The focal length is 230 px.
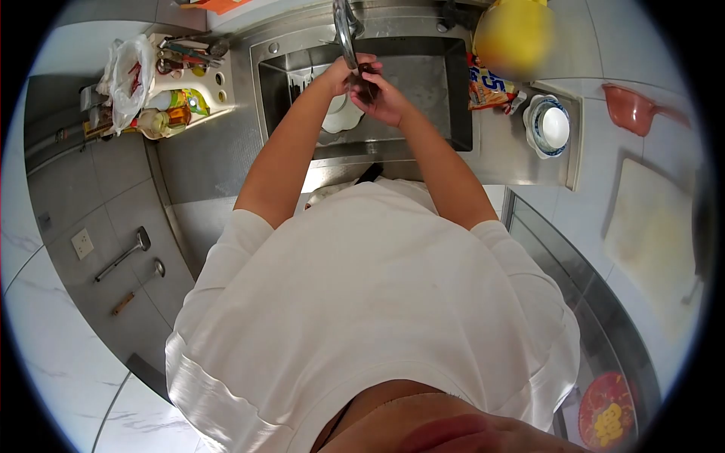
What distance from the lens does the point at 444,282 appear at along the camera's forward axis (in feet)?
0.697

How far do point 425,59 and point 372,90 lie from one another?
17.96 inches

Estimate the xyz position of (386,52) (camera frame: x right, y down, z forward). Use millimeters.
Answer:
(148, -778, 857)

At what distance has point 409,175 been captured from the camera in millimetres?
690

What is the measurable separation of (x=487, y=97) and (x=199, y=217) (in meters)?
1.138

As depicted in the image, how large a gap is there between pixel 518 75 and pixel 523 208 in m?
1.167

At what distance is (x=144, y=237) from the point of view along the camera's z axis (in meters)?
0.687

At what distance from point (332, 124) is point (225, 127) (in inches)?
14.86

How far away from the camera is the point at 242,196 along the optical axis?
0.327m

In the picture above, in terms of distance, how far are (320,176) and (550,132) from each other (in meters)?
0.768

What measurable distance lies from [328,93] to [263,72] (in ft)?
1.291

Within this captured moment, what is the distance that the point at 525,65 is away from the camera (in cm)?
34.2

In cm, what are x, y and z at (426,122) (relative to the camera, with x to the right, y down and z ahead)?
(14.5, -20.0, 42.4)

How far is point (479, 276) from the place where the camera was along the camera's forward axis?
21.4cm

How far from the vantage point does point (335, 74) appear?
0.393 metres

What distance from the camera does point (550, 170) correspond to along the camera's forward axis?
652 mm

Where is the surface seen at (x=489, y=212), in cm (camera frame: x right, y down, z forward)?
(24.3, -1.8, 36.8)

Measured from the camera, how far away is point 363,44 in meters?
0.844
